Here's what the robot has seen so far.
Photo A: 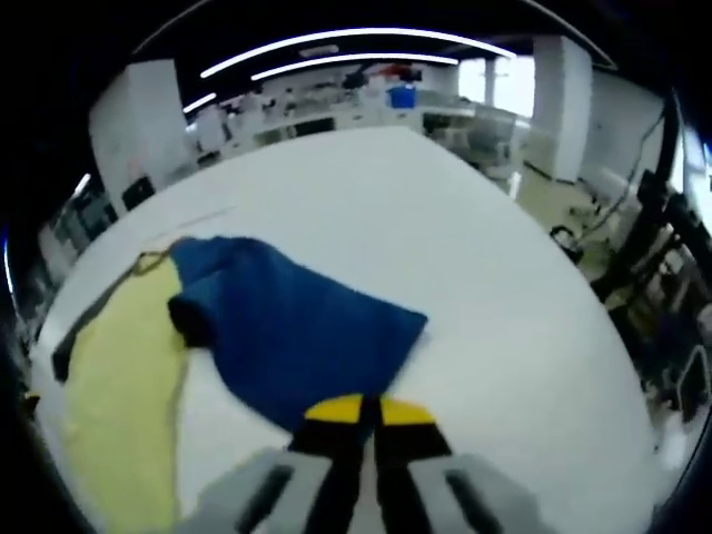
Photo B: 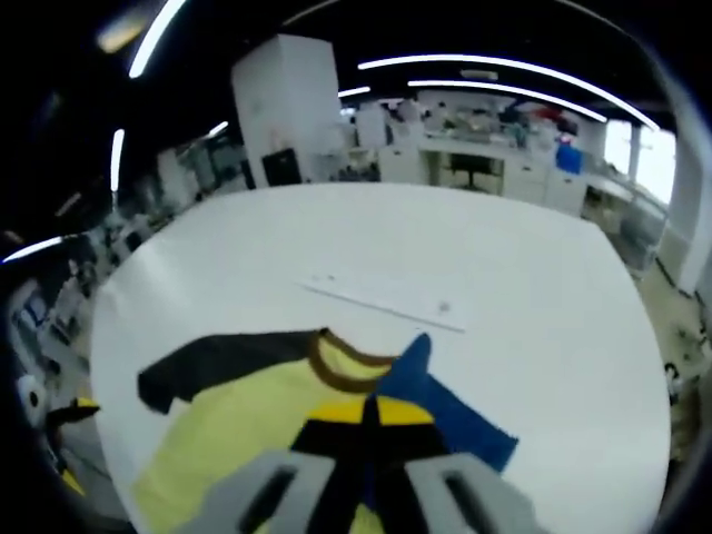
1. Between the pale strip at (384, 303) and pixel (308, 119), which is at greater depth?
pixel (308, 119)
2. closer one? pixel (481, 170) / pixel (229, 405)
pixel (229, 405)
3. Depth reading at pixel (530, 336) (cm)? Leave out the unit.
26.5
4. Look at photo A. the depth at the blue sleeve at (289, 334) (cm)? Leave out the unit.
15.5
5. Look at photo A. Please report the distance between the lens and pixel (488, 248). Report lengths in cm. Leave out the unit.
20.2
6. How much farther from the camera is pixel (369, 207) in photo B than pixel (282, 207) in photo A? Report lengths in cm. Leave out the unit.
36.5
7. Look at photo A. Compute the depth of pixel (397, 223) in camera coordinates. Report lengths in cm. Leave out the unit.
24.3
